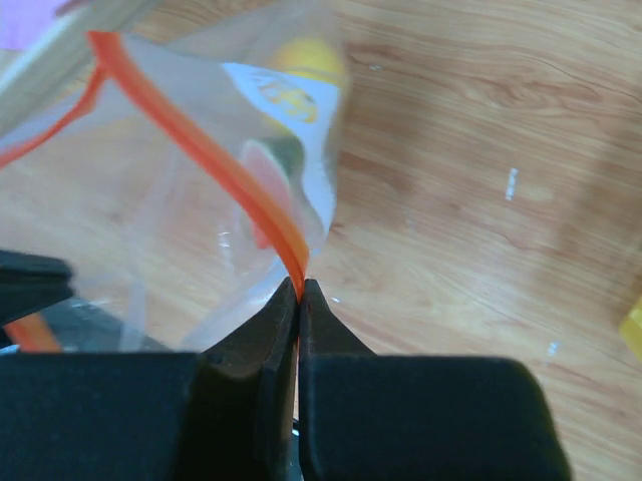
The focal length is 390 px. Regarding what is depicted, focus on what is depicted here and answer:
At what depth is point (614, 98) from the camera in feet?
0.969

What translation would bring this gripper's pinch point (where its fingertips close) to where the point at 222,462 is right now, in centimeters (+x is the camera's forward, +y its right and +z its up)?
(-10.6, -0.4, -0.6)

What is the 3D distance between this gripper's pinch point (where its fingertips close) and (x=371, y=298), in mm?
228

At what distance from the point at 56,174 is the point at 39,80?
0.351ft

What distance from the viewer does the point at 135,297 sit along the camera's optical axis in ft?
1.478

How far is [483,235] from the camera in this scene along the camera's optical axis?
33.2 centimetres

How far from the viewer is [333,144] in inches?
14.15

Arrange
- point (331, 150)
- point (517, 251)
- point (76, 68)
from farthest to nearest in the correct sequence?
1. point (76, 68)
2. point (331, 150)
3. point (517, 251)

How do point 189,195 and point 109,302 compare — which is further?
point 109,302

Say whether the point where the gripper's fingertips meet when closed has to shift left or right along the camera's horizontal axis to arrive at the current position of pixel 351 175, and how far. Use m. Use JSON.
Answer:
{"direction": "right", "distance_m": 0.037}

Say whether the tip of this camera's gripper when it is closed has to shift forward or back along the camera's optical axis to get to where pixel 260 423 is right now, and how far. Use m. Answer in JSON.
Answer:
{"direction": "back", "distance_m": 0.095}

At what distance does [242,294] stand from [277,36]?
25.6 cm

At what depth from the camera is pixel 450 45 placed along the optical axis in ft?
1.070

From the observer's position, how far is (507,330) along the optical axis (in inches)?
13.12

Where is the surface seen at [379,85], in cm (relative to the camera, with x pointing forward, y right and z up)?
(34.7, 5.5, 13.6)

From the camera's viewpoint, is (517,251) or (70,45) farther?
(70,45)

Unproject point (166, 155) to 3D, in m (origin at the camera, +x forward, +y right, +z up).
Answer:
(0.421, -0.165, 0.089)

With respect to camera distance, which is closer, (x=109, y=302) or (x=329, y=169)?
(x=329, y=169)

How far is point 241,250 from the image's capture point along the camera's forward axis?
1.322ft

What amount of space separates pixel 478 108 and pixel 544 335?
0.198m

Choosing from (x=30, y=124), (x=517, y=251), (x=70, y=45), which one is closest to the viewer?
(x=517, y=251)

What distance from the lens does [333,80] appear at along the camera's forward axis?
356mm

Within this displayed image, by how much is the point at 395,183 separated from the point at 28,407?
0.339 meters

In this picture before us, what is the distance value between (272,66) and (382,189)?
15.9 cm

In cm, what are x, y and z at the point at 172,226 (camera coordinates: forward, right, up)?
(42.7, -16.0, 1.2)

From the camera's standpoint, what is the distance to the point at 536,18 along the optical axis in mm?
306

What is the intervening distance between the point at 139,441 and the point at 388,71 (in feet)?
1.187
